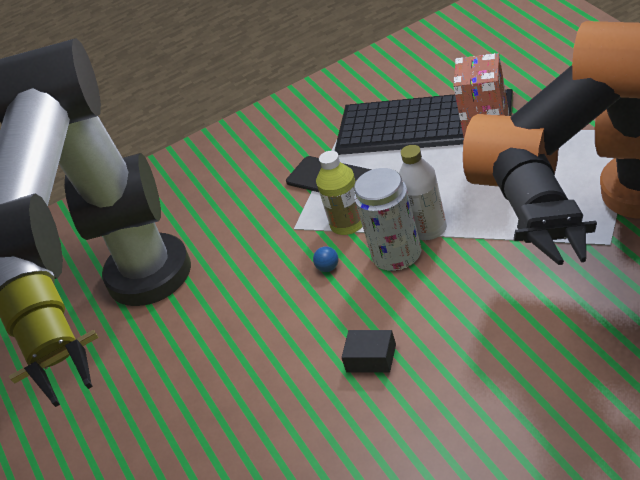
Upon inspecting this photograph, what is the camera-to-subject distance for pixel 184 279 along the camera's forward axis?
194.2cm

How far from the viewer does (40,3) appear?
462.2 cm

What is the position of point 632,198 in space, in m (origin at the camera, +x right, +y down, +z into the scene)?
(0.463, -0.061, 1.790)

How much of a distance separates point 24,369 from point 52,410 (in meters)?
0.398

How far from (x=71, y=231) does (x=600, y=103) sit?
970 mm

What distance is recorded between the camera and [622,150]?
5.726ft

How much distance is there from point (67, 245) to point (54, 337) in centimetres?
69.9

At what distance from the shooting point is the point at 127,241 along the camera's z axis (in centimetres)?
187.4

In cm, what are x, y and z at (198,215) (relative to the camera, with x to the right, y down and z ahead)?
(-20.8, -4.2, 206.8)

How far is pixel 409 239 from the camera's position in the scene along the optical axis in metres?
1.816

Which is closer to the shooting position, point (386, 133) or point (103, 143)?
point (103, 143)

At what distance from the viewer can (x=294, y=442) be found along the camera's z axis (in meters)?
1.648

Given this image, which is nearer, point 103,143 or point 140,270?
point 103,143

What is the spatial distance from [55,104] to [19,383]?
1.647 feet

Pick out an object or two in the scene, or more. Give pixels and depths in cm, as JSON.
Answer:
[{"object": "ball", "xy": [325, 259], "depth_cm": 185.8}, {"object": "bottle", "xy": [338, 194], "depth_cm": 188.0}]

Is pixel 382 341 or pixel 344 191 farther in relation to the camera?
pixel 344 191

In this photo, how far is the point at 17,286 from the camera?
4.714ft

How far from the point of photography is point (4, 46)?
443.6 centimetres
